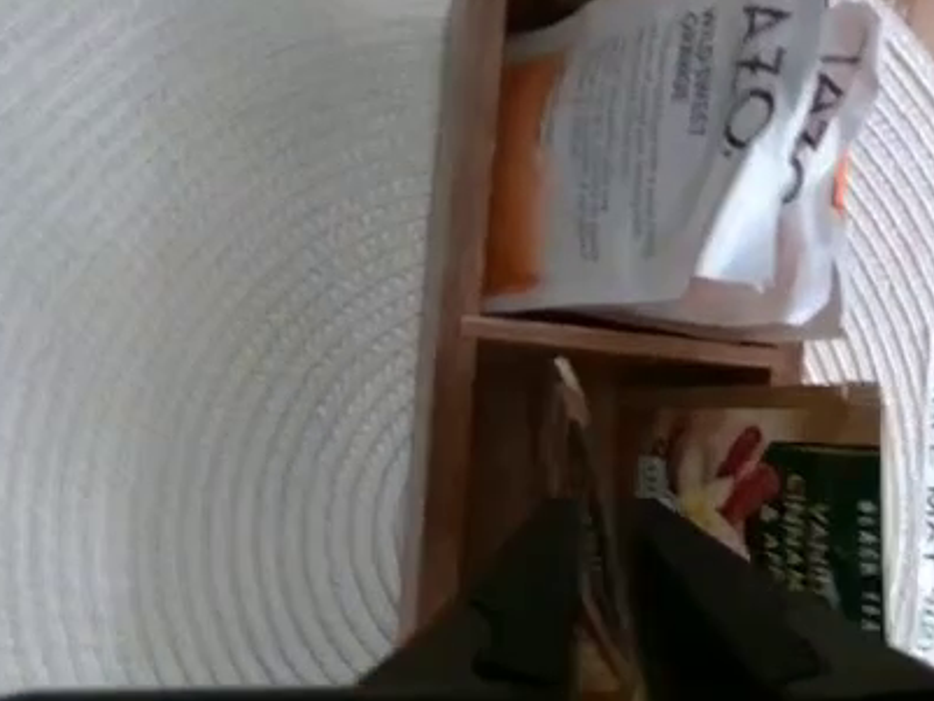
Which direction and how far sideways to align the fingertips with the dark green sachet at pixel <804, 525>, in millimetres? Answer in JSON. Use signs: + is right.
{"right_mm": 40}
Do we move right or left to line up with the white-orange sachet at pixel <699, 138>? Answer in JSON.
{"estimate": "right"}
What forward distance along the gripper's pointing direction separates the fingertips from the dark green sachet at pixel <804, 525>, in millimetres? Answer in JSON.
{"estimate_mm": 31}
